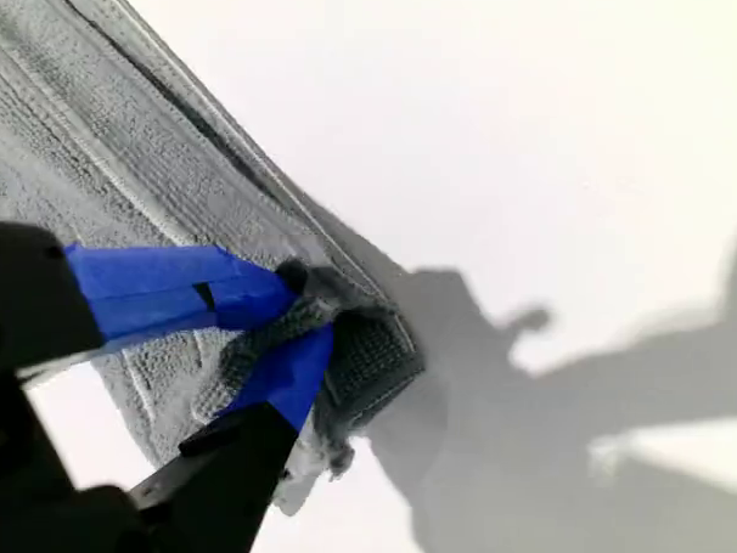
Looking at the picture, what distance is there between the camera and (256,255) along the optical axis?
0.511 ft

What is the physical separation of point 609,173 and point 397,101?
52mm

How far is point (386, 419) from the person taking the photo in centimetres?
16.1

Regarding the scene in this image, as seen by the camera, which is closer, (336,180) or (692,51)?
(692,51)

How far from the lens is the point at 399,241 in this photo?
14.5cm

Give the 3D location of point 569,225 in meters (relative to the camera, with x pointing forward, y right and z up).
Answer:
(0.123, 0.045, 0.011)

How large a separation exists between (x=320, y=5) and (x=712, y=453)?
0.14 m

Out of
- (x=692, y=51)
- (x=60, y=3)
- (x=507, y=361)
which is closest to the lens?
(x=692, y=51)

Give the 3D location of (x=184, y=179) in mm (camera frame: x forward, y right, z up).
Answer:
(164, -55, 29)

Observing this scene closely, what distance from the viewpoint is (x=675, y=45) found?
105 millimetres

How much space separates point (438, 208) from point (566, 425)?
0.06 m

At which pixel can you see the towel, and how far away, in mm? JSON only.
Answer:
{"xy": [84, 117], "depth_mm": 175}

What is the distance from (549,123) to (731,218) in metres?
0.04

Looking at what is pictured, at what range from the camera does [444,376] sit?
14.8cm

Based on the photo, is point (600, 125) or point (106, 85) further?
point (106, 85)

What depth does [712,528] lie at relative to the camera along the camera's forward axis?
12.6cm

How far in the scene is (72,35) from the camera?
0.17 m

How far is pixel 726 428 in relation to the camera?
0.12m
